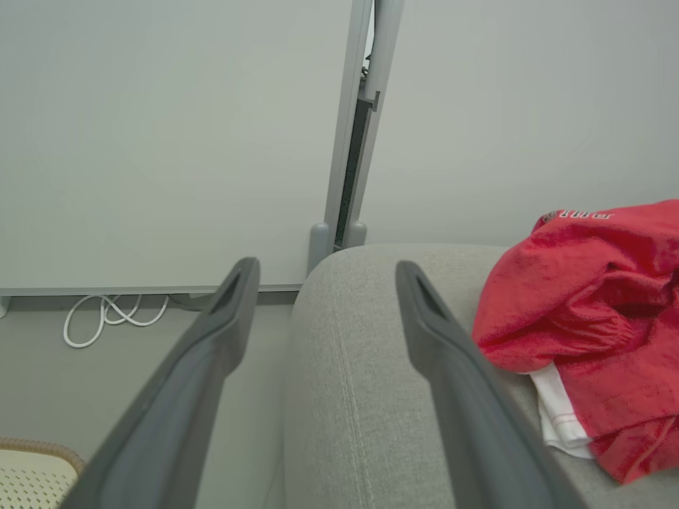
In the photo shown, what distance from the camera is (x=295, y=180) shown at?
25.45 inches

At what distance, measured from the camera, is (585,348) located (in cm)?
23.0

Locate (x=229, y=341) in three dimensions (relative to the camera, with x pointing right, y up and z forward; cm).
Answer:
(-2.5, -2.0, 7.9)

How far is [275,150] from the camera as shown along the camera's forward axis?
0.605 metres

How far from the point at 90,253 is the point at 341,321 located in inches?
22.32

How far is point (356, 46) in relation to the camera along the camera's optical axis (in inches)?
21.25

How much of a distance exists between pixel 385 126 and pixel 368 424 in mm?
519

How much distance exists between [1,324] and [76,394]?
0.270 meters

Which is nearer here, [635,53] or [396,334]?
[396,334]

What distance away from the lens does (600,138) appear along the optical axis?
0.718m

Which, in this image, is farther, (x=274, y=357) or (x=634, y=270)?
(x=274, y=357)

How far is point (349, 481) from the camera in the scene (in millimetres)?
230

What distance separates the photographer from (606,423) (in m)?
0.207

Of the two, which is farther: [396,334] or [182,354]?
[396,334]

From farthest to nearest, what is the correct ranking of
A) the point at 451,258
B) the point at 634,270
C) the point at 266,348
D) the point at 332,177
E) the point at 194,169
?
the point at 266,348, the point at 332,177, the point at 194,169, the point at 451,258, the point at 634,270

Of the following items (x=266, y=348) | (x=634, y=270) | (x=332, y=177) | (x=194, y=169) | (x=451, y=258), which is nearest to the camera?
(x=634, y=270)

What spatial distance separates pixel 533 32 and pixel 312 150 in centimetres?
42.3

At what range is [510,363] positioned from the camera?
0.829 ft

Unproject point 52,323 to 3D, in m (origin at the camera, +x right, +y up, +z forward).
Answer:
(-0.599, -0.144, 0.690)

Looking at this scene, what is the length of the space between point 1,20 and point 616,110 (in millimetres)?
1049

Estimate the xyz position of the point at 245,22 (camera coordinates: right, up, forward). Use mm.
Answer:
(-137, 338, 491)

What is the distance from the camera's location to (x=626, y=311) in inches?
9.40

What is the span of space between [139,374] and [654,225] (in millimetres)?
746
